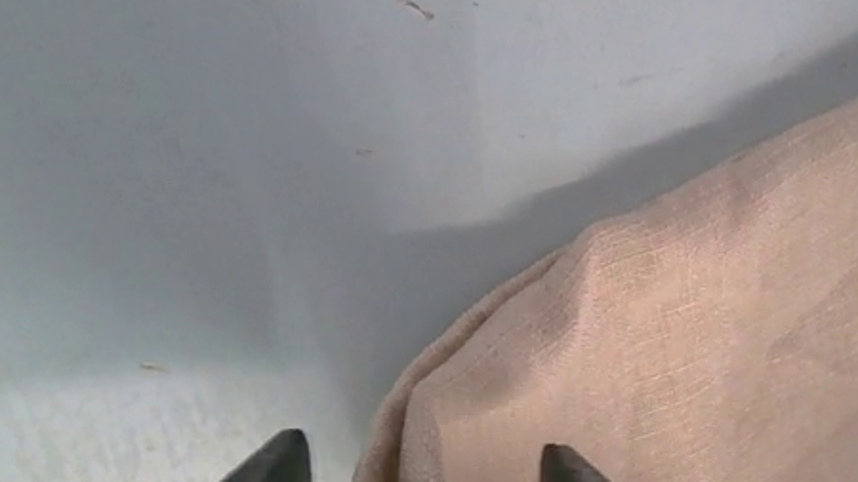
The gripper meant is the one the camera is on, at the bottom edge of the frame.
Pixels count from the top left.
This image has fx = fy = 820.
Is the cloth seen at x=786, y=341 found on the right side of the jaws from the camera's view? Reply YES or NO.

YES

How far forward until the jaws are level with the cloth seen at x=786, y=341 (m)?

~0.047m

